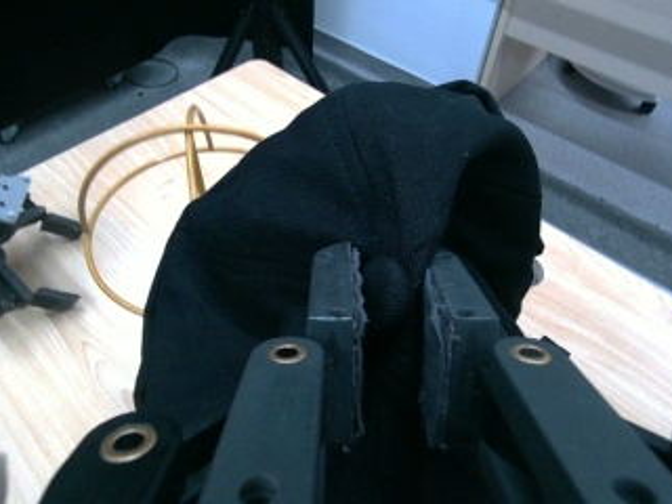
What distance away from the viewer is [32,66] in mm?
1460

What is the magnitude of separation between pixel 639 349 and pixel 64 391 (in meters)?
0.563

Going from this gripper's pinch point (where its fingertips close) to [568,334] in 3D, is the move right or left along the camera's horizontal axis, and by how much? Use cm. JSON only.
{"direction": "right", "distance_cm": 23.0}

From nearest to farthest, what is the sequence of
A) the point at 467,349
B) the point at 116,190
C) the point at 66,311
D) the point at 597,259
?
the point at 467,349 → the point at 66,311 → the point at 597,259 → the point at 116,190

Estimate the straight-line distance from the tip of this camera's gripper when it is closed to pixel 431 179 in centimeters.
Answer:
3.0

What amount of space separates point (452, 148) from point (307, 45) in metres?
1.669

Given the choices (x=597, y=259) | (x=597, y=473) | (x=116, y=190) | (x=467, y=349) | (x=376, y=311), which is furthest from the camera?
(x=116, y=190)

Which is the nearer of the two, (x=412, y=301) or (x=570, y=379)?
(x=570, y=379)

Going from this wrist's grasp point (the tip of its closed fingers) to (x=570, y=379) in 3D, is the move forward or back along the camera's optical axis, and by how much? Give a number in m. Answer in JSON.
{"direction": "back", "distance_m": 0.048}

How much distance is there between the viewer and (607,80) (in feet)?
5.686

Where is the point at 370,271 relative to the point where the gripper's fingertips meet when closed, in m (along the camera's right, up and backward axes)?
(-0.002, 0.004, 0.004)

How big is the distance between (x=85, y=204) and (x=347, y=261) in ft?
1.754

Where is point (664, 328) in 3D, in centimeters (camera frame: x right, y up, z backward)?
(34.8, -8.1, -47.4)

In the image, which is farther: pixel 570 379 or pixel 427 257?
pixel 427 257

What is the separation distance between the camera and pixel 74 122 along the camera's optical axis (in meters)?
1.643

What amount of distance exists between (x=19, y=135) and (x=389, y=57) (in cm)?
136.5

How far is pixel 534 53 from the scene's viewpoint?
176.5 cm

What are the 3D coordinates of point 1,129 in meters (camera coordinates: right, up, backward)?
(-1.105, 0.406, -1.505)

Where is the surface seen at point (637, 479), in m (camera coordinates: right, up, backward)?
(0.032, -0.024, -0.047)

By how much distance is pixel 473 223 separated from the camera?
0.564 feet

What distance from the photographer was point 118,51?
1.651m

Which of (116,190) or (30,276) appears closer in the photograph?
(30,276)

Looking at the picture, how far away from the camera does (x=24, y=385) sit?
0.423 m

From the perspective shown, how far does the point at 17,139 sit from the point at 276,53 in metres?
0.945

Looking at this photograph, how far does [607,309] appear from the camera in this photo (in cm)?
48.6

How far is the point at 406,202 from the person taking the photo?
0.109 metres

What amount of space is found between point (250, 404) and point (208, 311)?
0.094 metres
